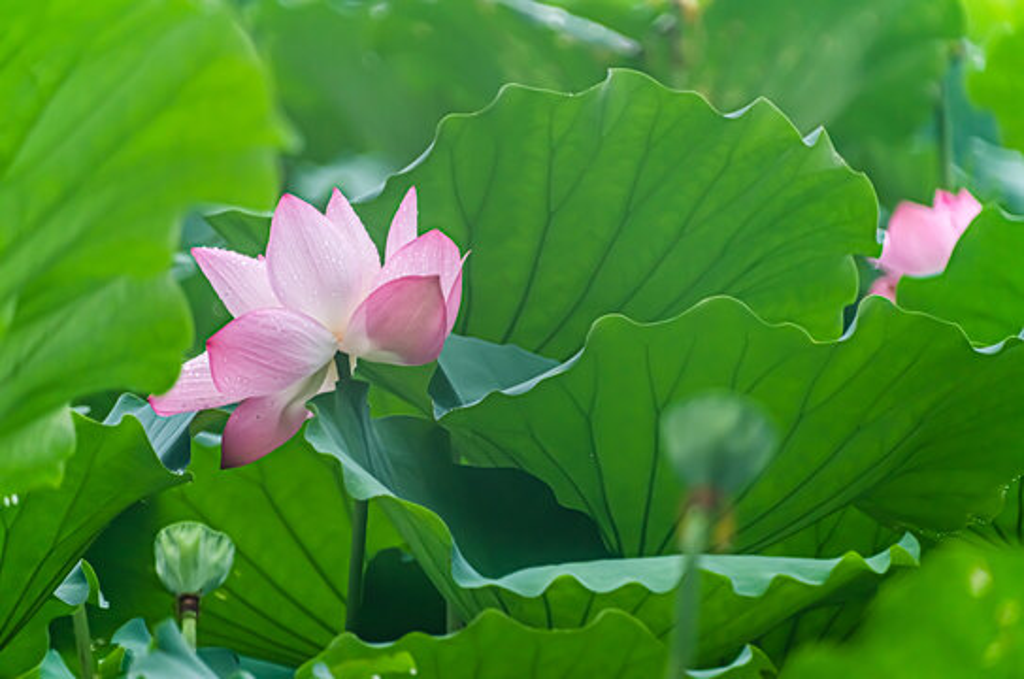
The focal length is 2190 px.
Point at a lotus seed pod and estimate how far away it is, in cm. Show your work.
Location: (717, 442)
Opposite edges: (662, 432), (774, 451)
Size in pixels = √((774 - 662)² + (451 - 432)²) = 114 px
True size ≈ 6.7 cm
Depth = focal length · true size / size in pixels = 2190 · 6.7 / 114 = 128.7 cm
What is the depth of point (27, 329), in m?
1.650
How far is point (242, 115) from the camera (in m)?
1.544
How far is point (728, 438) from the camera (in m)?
1.296
